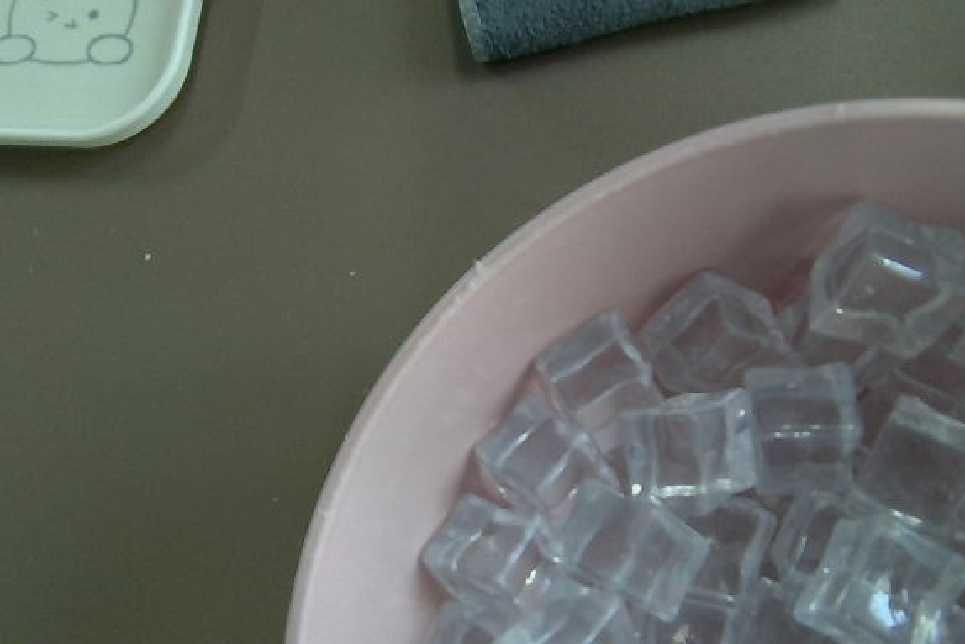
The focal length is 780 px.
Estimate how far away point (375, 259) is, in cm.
25.4
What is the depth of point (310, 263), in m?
0.26
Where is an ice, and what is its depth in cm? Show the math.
Location: (804, 419)
Endpoints: (800, 369), (809, 488)
Size in pixels = sqrt((809 - 800)^2 + (488 - 369)^2) = 119 px
Physical size: about 2.6 cm
Distance from the camera = focal length * physical size / size in pixels = 780 * 2.6 / 119 = 17.0 cm
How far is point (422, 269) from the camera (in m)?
0.25
